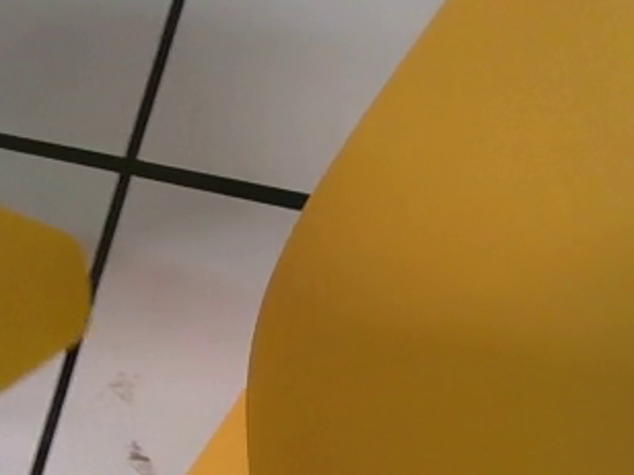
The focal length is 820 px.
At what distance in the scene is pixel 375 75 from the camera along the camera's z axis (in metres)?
0.176

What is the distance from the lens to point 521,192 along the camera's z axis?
158 millimetres

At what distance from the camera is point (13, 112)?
8.26 inches

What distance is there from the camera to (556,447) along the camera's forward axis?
0.480ft

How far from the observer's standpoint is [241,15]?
19.1 cm

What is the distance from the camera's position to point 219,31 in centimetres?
19.2

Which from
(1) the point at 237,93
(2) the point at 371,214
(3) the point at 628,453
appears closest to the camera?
(3) the point at 628,453

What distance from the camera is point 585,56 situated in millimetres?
160

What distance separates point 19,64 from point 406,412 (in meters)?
0.137

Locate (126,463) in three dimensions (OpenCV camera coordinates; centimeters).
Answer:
(-4.3, 5.1, 17.6)

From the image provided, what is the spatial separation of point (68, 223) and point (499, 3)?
0.357 ft

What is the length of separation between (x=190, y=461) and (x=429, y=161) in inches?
3.15

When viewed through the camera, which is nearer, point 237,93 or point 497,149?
point 497,149

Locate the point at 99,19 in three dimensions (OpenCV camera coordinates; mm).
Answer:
(-55, -55, 206)

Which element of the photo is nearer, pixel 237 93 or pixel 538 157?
pixel 538 157

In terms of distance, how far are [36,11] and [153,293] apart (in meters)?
0.088

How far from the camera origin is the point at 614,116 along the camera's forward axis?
0.156 m

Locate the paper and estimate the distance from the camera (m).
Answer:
(573, 311), 0.150 m
